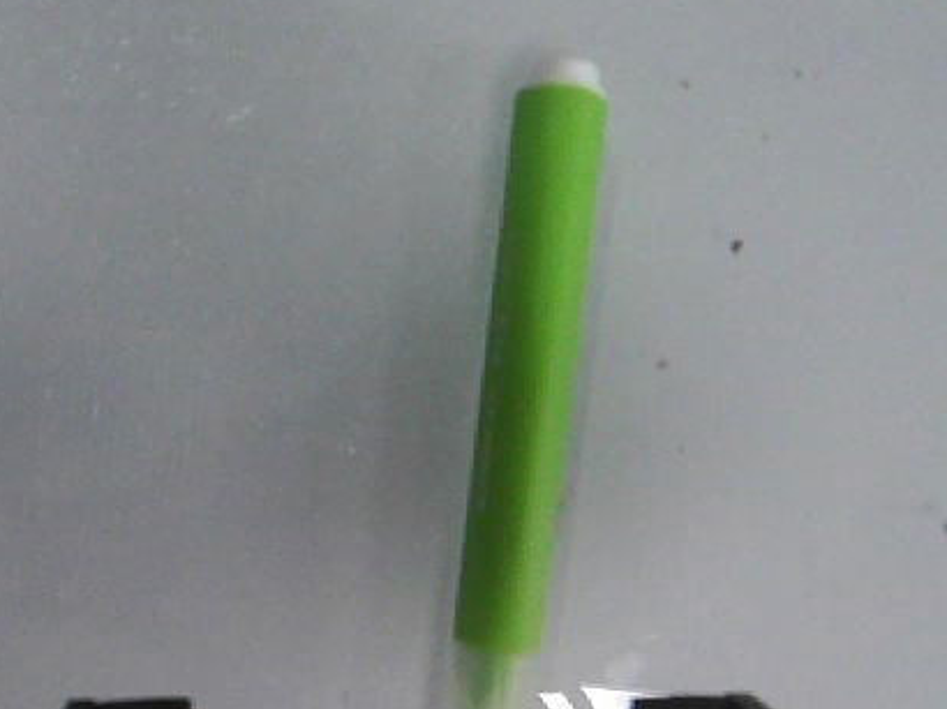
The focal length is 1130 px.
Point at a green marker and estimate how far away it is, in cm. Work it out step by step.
Position in the image: (534, 345)
Edge pixels: (476, 453), (565, 464)
Size in pixels = √((565 − 476)² + (464 − 453)²) = 90 px
Physical size ≈ 1.6 cm
Depth = focal length × physical size ÷ size in pixels = 1130 × 1.6 ÷ 90 = 20.1 cm
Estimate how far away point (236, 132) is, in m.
0.205
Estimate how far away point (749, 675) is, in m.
0.208
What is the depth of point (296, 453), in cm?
20.7
